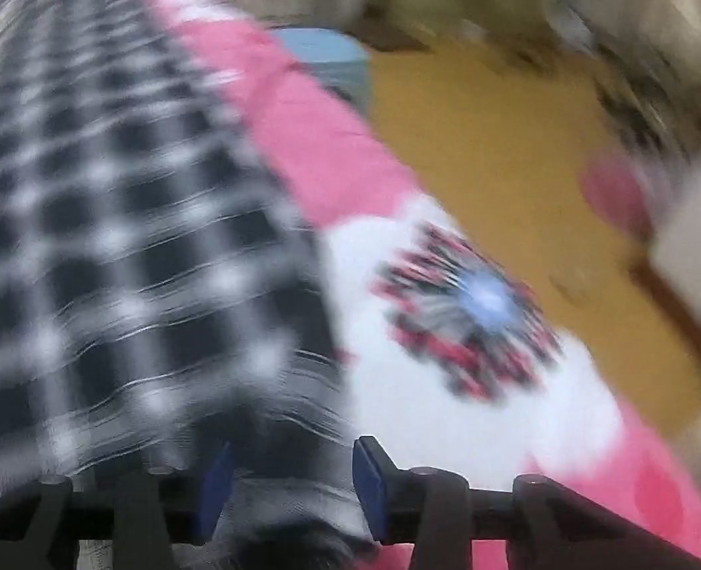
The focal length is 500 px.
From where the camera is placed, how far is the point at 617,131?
167.3 centimetres

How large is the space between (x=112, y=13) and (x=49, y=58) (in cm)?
13.9

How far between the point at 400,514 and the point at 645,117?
1.819 meters

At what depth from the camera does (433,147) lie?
1.295 m

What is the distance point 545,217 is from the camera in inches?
45.99

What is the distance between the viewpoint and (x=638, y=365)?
89.6cm

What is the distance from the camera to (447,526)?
0.072 m

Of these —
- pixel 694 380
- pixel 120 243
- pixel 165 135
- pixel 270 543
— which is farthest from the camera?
pixel 694 380

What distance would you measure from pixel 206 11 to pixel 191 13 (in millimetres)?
21

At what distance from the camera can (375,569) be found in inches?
6.30

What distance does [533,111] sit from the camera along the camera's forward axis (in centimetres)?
162.0

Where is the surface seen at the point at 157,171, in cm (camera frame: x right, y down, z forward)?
(-12.3, -7.6, 29.5)

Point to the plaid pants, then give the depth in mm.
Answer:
(111, 246), 254 mm

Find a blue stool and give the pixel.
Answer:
[323, 52]

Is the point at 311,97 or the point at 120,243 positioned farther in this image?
the point at 311,97

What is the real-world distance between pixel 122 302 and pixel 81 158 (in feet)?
0.437

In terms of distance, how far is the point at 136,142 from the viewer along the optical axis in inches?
12.16

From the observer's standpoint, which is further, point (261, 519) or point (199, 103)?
point (199, 103)

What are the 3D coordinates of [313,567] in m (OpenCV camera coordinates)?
(-0.012, 0.103, 0.158)

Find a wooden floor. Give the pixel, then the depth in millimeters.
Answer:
(483, 139), 1386 millimeters
